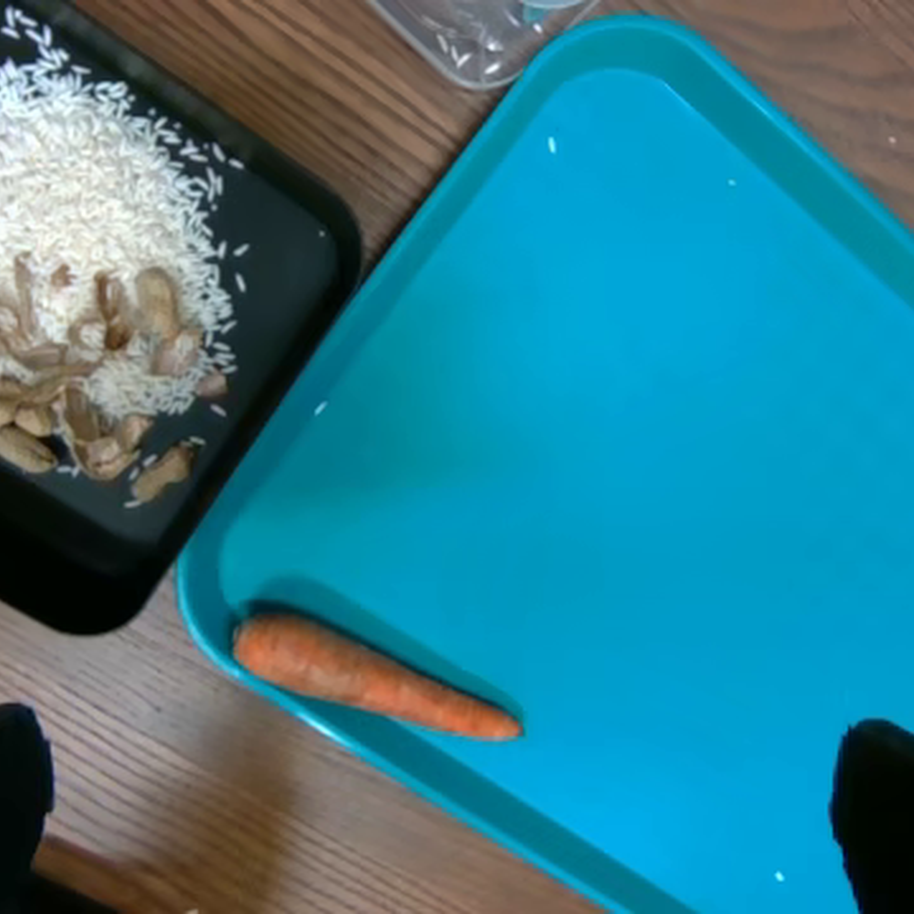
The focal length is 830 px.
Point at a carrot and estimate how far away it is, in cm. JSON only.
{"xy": [293, 651], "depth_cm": 31.7}
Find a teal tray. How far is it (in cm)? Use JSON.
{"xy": [676, 470], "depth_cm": 34.4}
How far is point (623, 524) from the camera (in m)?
0.347
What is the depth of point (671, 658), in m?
0.363
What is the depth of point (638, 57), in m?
0.303
